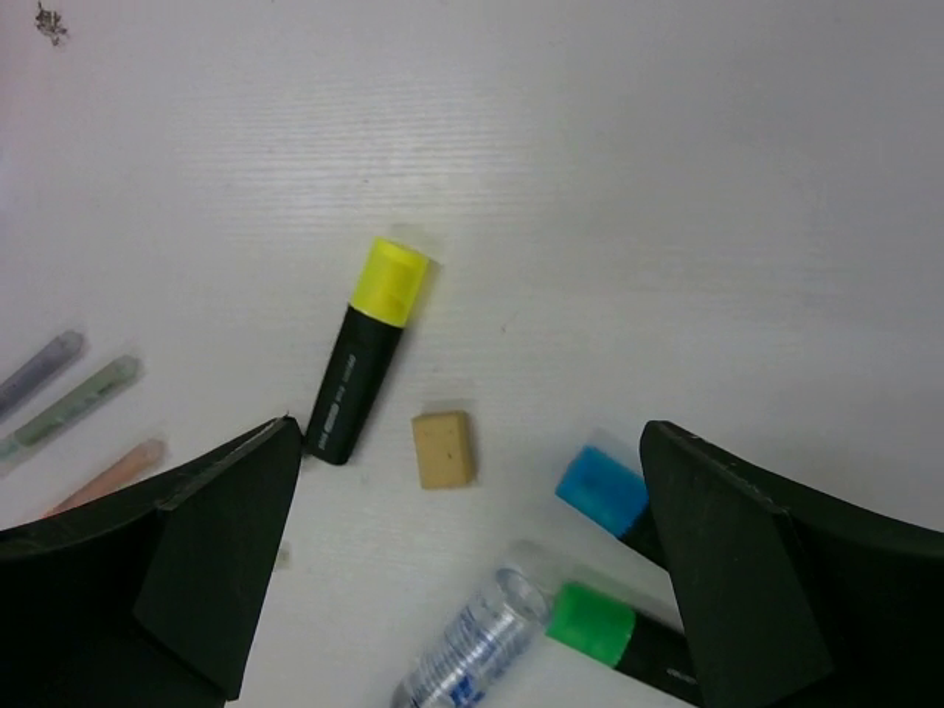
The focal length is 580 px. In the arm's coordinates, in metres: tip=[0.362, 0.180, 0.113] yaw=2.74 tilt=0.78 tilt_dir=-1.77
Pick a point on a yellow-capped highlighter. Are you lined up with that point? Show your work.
Yellow-capped highlighter: pixel (394, 272)
Where the gripper would land if lowered straight down: (520, 377)
Error right in the picture ≈ -0.051 m
Error up in the picture ≈ 0.046 m
Picture right, in the arm's axes = (cos(yaw), sin(yaw)) = (cos(2.74), sin(2.74)) = (-0.920, 0.391)
Picture up, in the arm's axes = (-sin(yaw), cos(yaw)) = (-0.391, -0.920)
Move = error right × picture right + error up × picture up = -0.051 × (-0.920, 0.391) + 0.046 × (-0.391, -0.920) = (0.029, -0.062) m
New position = tip + move = (0.362, 0.180) + (0.029, -0.062) = (0.391, 0.118) m
Distance to move = √(0.029² + (-0.062)²) = 0.068 m
Lined up (within 0.02 m)? 0.068 ≥ 0.02, so no
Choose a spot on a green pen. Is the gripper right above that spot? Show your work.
Green pen: pixel (120, 375)
Where the gripper would land if lowered straight down: (520, 377)
Error right in the picture ≈ -0.199 m
Error up in the picture ≈ -0.002 m
Picture right, in the arm's axes = (cos(yaw), sin(yaw)) = (cos(2.74), sin(2.74)) = (-0.920, 0.391)
Picture up, in the arm's axes = (-sin(yaw), cos(yaw)) = (-0.391, -0.920)
Move = error right × picture right + error up × picture up = -0.199 × (-0.920, 0.391) + (-0.002) × (-0.391, -0.920) = (0.184, -0.076) m
New position = tip + move = (0.362, 0.180) + (0.184, -0.076) = (0.546, 0.104) m
Distance to move = √(0.184² + (-0.076)²) = 0.199 m
Lined up (within 0.02 m)? 0.199 ≥ 0.02, so no
